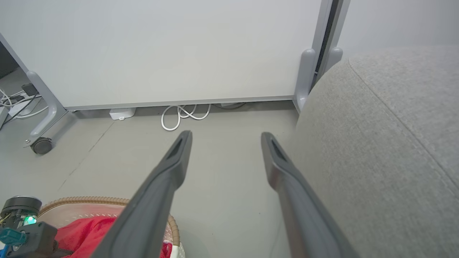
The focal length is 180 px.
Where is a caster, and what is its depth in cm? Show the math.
Location: (41, 146)
Opposite edges: (35, 152), (50, 138)
Size in the image = sqrt((50 - 35)^2 + (152 - 138)^2) = 21 px
Real size ≈ 6.8 cm
Depth = focal length * real size / size in the image = 180 * 6.8 / 21 = 58.3 cm
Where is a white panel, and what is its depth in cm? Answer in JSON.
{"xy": [161, 54], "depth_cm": 54.0}
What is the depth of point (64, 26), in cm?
48.7
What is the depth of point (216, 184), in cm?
48.9
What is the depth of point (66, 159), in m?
0.60
